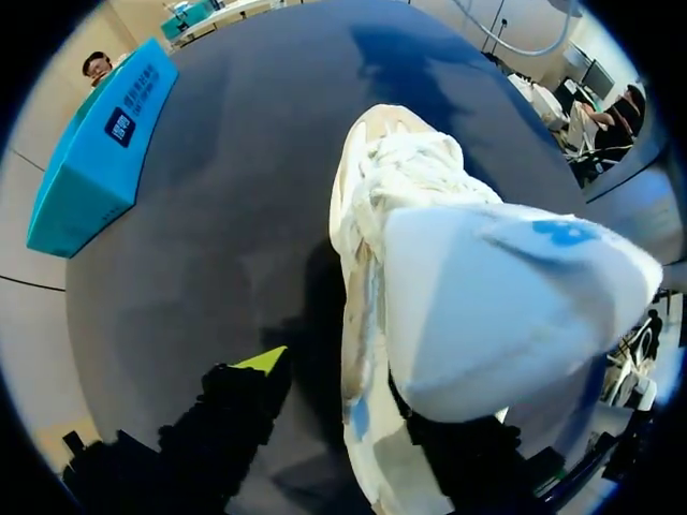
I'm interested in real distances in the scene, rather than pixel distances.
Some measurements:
point-to-point distance the spot at (183, 153)–the spot at (292, 325): 0.25 m
camera range to the spot at (185, 147): 0.21 m
3D dist the spot at (289, 291) to the spot at (304, 441): 0.14 m
the spot at (175, 386) z distance from camera: 0.16 m
3D dist the spot at (185, 147) to the spot at (189, 291): 0.19 m
the spot at (289, 291) range from camera: 0.18 m
the spot at (304, 441) depth estimate: 0.15 m
distance from camera to the spot at (189, 291): 0.18 m
